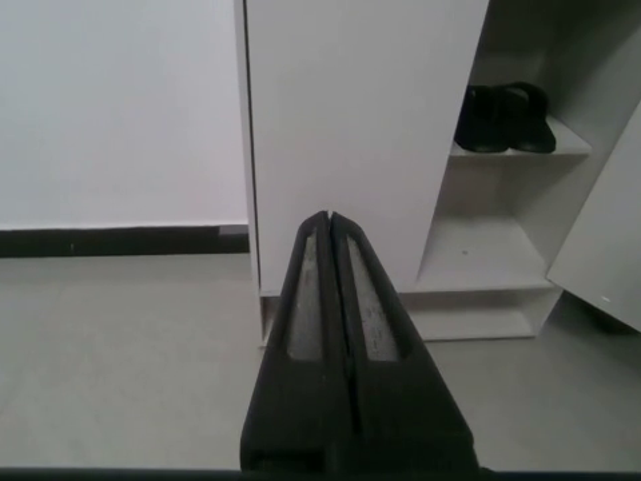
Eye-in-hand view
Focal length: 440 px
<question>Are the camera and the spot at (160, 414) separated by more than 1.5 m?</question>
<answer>no</answer>
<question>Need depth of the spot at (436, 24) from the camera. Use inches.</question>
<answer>Somewhere near 18 in.</answer>
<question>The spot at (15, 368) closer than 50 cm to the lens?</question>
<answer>no</answer>
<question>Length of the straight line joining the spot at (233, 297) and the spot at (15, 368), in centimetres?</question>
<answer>I'd say 40 cm.</answer>
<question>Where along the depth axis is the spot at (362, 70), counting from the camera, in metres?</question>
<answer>It's about 0.48 m away.</answer>
